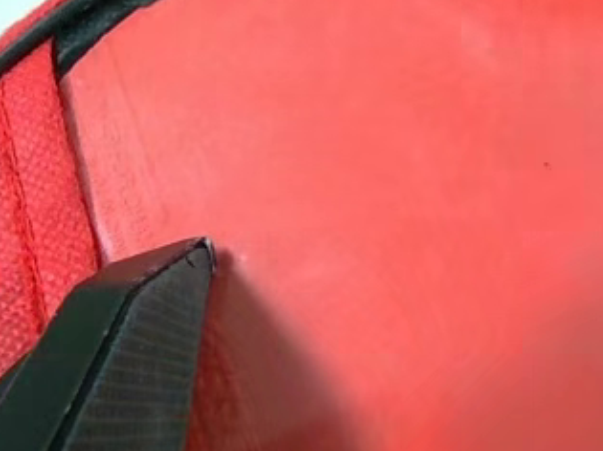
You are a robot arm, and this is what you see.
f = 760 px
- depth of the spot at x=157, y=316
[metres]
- Approx. 0.084 m
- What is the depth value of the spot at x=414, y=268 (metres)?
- Approx. 0.103 m
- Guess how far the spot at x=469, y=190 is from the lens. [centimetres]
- Approx. 10.7 cm
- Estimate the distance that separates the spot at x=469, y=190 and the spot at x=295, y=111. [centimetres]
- Approx. 2.8 cm
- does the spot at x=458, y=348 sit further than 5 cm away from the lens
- Yes
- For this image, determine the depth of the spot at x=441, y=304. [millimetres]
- Approx. 101 mm
